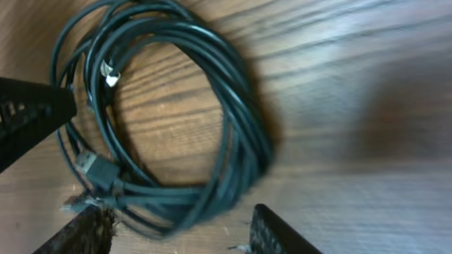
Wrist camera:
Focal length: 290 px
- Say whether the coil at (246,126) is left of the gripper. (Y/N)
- N
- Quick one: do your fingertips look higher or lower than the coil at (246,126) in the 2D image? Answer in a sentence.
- The fingertips are lower in the 2D image.
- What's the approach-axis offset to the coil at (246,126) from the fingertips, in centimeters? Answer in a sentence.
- For the fingertips to be even with the coil at (246,126), the arm must advance 4.2 centimeters.
